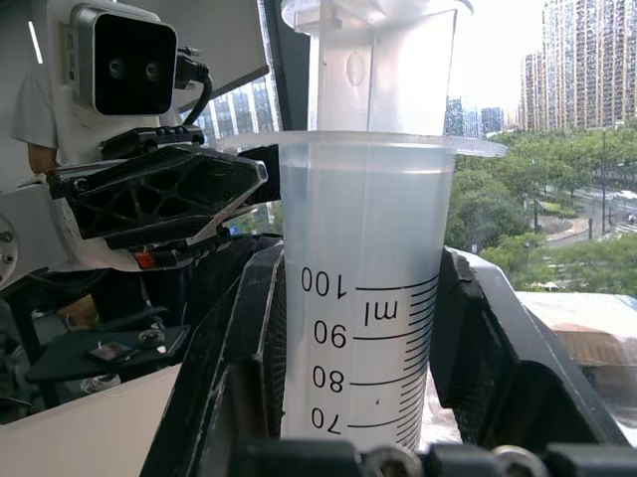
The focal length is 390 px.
Which is the more distant of pixel (463, 15) and pixel (234, 163)? Answer: pixel (234, 163)
Is pixel (434, 58) nearer to the camera than pixel (158, 36), or the other way round? Answer: pixel (434, 58)
The barrel at pixel (363, 298) is how far from the camera, in centimeters? Number only. Answer: 7.5
How far is pixel (490, 387) to the barrel at pixel (363, 298), in centimeters? Number only. Answer: 2.6
Does pixel (407, 376) lie beyond 3 cm of the camera? Reply YES or NO. Answer: YES
Pixel (490, 387) — depth, in centimeters? Number only. Answer: 6.4
